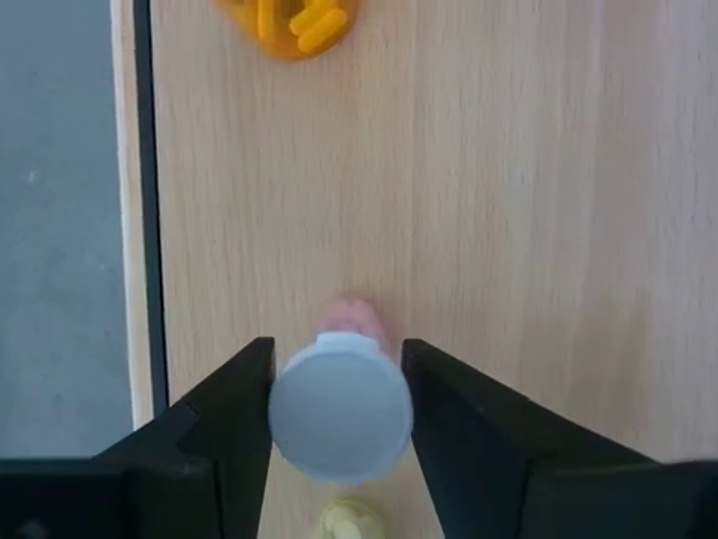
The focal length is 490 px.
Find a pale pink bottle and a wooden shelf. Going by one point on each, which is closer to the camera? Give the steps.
Pale pink bottle: pixel (340, 412), depth ≈ 8.6 cm
Wooden shelf: pixel (531, 225), depth ≈ 13.2 cm
Compare the depths: 8.6 < 13.2
Answer: pale pink bottle
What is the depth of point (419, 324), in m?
0.141
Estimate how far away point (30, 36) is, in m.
1.126
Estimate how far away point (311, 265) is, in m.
0.148
